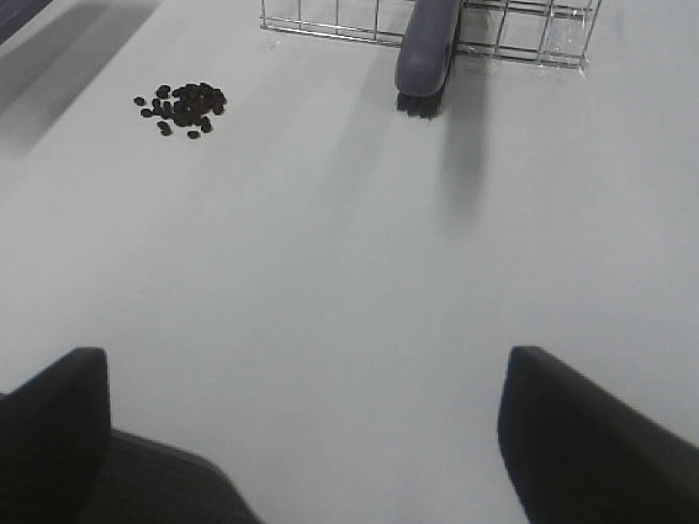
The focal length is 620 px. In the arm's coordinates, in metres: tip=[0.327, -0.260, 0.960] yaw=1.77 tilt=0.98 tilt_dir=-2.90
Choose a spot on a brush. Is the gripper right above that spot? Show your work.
Brush: pixel (428, 30)
Going straight down, the gripper lands: below the image
Error right in the image ≈ 0.069 m
Error up in the image ≈ 0.251 m
Image right, in the arm's axes = (cos(yaw), sin(yaw)) = (cos(1.77), sin(1.77)) = (-0.198, 0.980)
Image up, in the arm's axes = (-sin(yaw), cos(yaw)) = (-0.980, -0.198)
Move = error right × image right + error up × image up = 0.069 × (-0.198, 0.980) + 0.251 × (-0.980, -0.198) = (-0.260, 0.018) m
Goal = tip + move = (0.327, -0.260) + (-0.260, 0.018) = (0.067, -0.242) m
Length of the move = √((-0.260)² + 0.018²) = 0.261 m
Lined up (within 0.02 m)? 0.261 ≥ 0.02, so no
